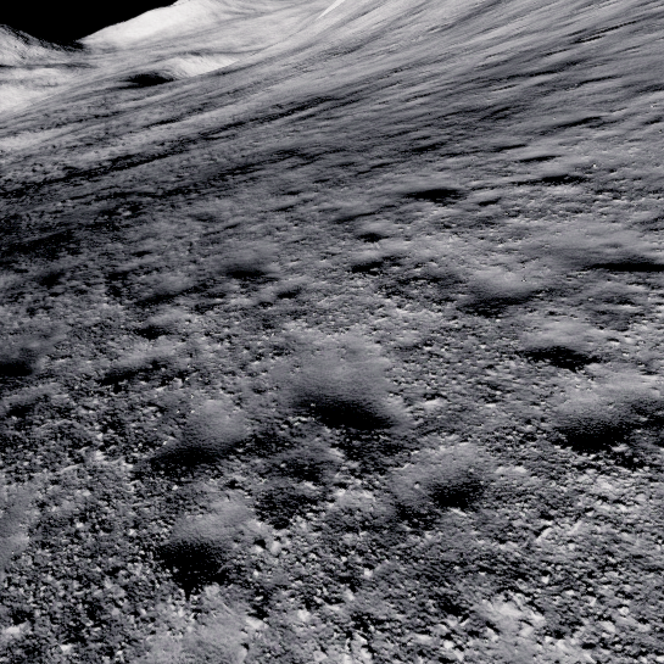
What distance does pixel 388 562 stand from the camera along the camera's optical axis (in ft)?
9.57

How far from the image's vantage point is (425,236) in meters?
6.87

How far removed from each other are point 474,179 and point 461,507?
7039mm

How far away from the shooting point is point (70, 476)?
4280 mm

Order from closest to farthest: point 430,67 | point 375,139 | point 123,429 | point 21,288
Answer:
point 123,429 < point 21,288 < point 375,139 < point 430,67

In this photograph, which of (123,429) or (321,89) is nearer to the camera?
(123,429)

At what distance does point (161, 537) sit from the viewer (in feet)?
11.4

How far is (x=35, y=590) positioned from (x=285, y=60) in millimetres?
64511

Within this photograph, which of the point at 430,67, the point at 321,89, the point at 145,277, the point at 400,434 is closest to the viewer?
the point at 400,434

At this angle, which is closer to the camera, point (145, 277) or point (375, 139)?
point (145, 277)

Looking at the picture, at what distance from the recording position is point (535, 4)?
23411 mm

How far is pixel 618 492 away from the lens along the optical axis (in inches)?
117

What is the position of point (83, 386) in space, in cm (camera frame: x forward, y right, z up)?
(559, -356, -80)

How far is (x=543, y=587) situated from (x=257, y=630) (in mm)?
2048

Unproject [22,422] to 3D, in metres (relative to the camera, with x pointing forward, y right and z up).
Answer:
(5.21, -4.16, -1.23)

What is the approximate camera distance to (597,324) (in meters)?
4.40

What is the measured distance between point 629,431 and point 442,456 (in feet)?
5.25

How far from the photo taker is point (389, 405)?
4.14m

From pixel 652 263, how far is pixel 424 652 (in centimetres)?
520

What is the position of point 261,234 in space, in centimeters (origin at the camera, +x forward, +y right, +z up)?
(871, -155, 212)

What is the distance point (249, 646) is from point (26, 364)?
6005mm

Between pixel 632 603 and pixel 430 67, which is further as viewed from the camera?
pixel 430 67

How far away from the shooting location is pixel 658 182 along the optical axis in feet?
21.0
